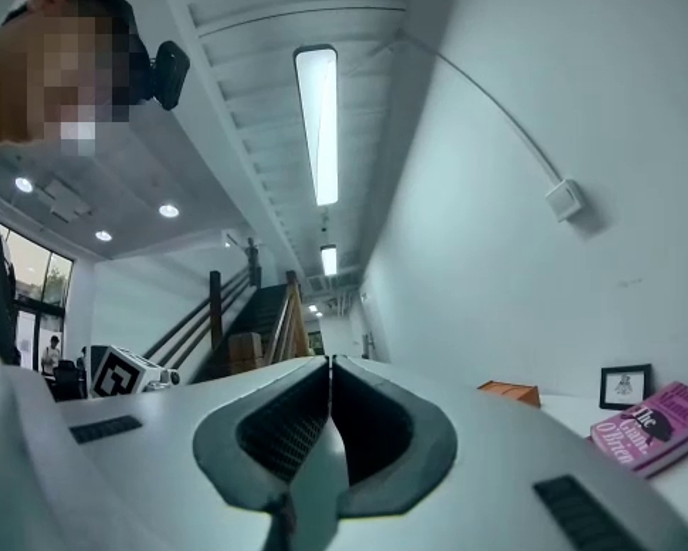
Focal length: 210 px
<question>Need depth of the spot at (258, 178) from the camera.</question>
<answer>About 167.9 cm.</answer>
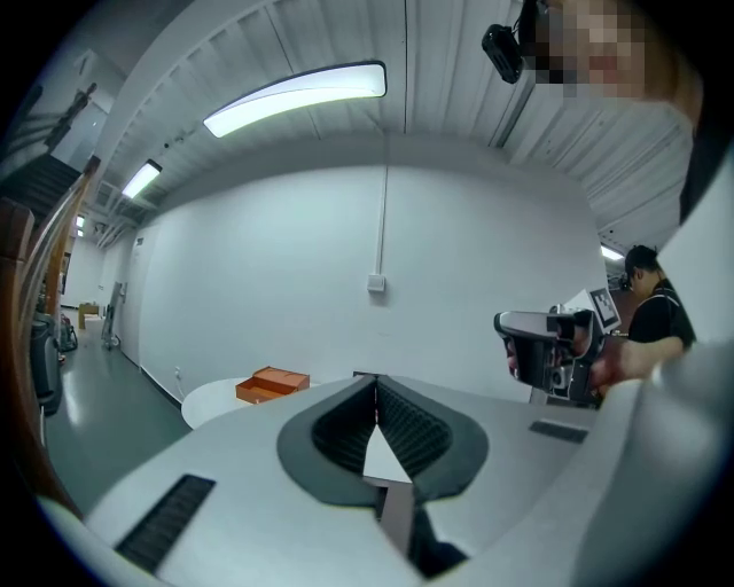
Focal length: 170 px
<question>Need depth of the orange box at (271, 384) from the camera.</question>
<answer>About 67.9 cm.</answer>
